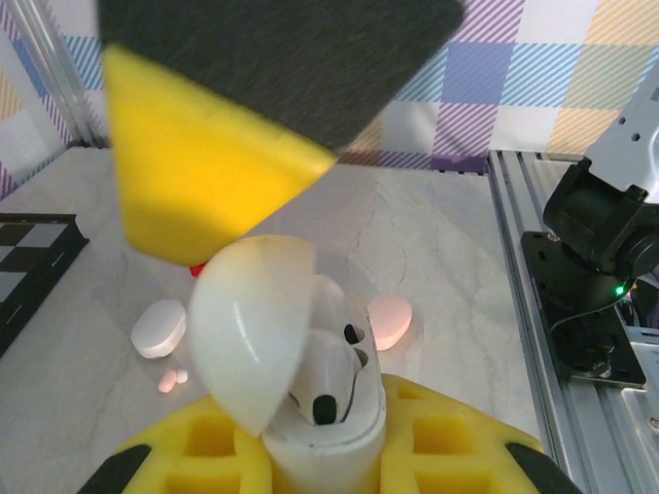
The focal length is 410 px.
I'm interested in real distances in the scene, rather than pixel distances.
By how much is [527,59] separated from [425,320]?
1.364 feet

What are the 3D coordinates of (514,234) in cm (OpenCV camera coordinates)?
(23.7, -1.8, 50.2)

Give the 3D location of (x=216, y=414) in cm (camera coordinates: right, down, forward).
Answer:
(-1.8, 2.8, 6.7)

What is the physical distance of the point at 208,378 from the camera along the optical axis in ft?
0.178

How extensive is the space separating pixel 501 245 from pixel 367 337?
1.513ft

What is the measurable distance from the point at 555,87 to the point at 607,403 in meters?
0.450

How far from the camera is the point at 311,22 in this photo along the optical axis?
5.5 centimetres

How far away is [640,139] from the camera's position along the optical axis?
0.942 feet

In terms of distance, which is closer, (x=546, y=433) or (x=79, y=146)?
(x=546, y=433)

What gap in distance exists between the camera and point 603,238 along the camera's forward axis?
1.032ft

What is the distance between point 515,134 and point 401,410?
2.198 feet

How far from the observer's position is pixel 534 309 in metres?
0.414

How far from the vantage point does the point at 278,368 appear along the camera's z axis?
54mm

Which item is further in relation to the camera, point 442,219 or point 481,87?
point 481,87

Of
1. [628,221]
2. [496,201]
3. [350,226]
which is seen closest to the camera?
[628,221]

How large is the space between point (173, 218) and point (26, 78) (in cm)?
79.1

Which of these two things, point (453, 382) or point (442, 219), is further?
point (442, 219)

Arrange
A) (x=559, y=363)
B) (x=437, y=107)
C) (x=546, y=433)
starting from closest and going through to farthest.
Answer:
1. (x=546, y=433)
2. (x=559, y=363)
3. (x=437, y=107)

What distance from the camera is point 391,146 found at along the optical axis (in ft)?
2.252

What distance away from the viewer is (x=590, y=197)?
0.325 meters

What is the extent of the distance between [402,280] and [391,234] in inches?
3.15

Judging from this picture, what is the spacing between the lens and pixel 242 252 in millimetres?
64

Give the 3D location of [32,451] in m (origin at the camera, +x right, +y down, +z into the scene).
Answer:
(-0.235, 0.164, 0.323)
